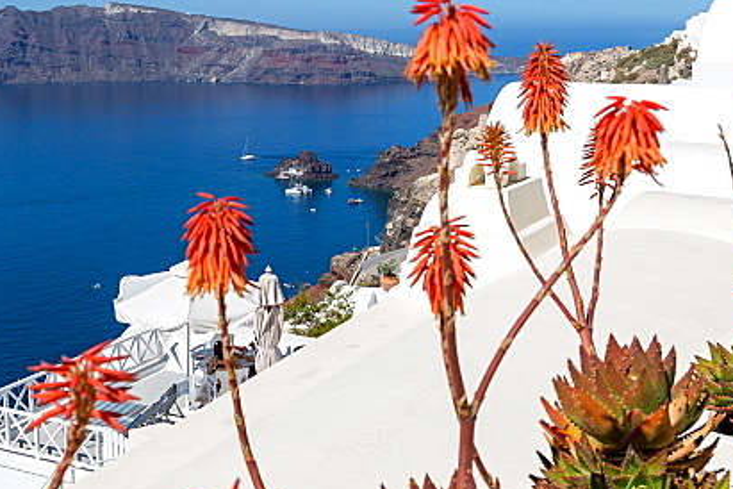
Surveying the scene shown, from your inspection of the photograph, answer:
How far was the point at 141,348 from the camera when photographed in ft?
60.0

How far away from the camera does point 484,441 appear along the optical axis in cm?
564

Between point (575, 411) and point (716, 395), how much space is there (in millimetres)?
1290

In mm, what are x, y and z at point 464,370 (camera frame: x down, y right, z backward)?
(835, 642, -6749)

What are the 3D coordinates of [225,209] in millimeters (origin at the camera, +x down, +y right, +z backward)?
(-82, -331, -2322)

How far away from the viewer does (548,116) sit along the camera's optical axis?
3.49 m

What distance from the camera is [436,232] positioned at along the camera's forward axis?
252 cm

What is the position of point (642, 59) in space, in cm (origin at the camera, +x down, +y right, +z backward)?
(-838, 1243, -4604)

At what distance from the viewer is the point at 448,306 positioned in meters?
2.49

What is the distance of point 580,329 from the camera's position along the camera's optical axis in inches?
132

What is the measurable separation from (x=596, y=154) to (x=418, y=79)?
1.13 m

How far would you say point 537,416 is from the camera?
606 centimetres

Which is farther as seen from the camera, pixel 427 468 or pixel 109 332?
pixel 109 332

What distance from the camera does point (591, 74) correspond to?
53280mm

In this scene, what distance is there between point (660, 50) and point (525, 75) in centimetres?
4500

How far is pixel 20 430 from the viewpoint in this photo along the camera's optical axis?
42.1 ft

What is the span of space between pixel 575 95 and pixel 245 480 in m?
8.60

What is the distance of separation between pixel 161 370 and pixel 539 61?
14423mm

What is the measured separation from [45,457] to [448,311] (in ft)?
37.7
